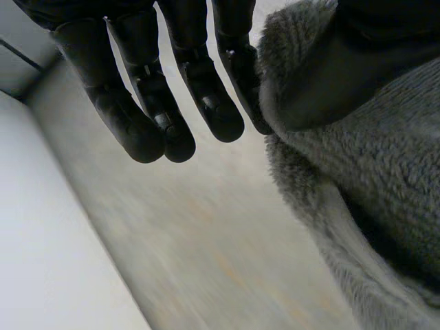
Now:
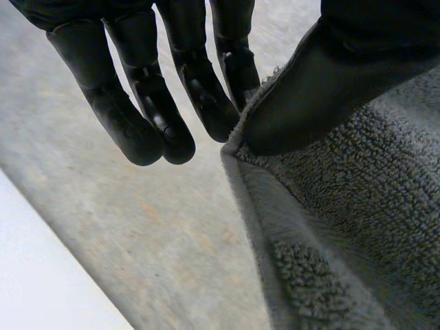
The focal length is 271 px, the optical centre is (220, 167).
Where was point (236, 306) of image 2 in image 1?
out of view
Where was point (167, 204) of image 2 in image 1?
[251, 263]
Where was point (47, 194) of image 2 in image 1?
[127, 248]
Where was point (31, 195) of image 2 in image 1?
[113, 249]
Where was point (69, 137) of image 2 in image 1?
[149, 187]
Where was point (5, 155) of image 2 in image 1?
[96, 208]
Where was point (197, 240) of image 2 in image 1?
[292, 314]
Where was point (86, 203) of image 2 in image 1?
[163, 259]
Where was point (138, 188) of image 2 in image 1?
[217, 242]
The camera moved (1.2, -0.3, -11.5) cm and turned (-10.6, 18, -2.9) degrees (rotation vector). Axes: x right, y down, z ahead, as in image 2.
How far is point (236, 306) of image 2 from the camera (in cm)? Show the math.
Match in image 1: out of view, so can't triangulate
Estimated depth ≈ 64.5 cm
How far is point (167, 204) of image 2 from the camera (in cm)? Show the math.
Match in image 1: (251, 263)
Lens distortion: small
Corrected for the turn = (251, 263) rotated by (10.6, -18, 2.9) degrees = (162, 209)
Shift in x = 162 - 167 = -5 px, too small to triangulate
Estimated depth ≈ 71.1 cm
